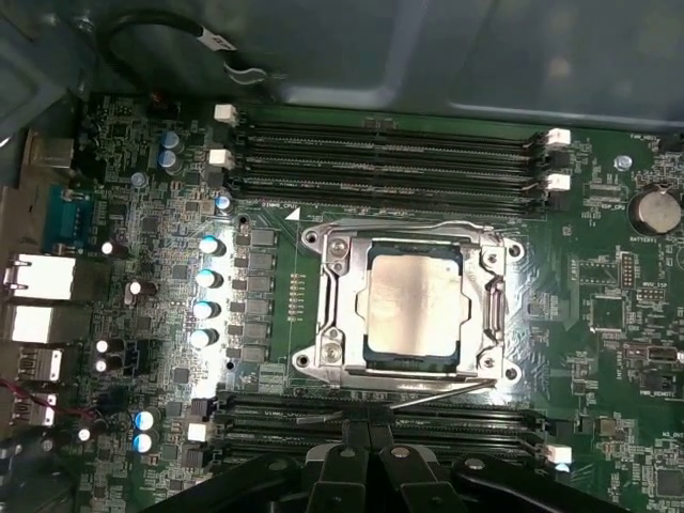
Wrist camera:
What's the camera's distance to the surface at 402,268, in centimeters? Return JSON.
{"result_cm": 18.9}
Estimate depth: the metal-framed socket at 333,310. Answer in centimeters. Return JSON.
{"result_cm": 19.0}
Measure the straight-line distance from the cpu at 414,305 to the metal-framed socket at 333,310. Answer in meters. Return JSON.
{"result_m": 0.036}
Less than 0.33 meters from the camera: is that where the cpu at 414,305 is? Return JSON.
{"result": true}
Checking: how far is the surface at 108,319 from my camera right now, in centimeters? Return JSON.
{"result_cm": 19.2}
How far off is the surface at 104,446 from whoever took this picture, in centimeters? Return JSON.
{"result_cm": 18.7}
